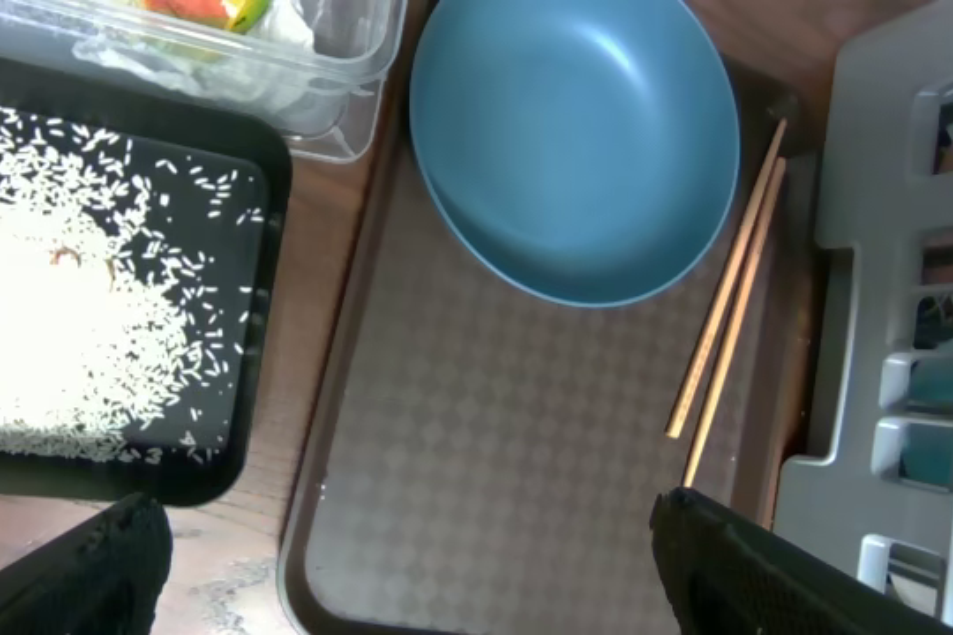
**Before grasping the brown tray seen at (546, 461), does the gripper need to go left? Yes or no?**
no

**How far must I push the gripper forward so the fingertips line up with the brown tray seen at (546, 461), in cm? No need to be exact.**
The brown tray seen at (546, 461) is 21 cm ahead.

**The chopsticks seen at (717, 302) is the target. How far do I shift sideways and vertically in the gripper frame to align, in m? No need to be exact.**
To line the gripper up with the chopsticks seen at (717, 302) in its own frame, it should move 0.21 m right and 0.09 m down.

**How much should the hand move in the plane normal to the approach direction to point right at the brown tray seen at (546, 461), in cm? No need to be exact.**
The in-plane displacement from the gripper axis to the brown tray seen at (546, 461) amounts to 9 cm right and 16 cm down.

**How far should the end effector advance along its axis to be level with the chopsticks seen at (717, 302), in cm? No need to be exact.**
The chopsticks seen at (717, 302) is 28 cm ahead.

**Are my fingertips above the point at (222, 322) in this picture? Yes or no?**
No.

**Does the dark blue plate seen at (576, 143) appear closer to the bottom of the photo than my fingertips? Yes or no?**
No.

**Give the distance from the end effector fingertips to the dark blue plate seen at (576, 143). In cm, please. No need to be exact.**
That's about 32 cm.

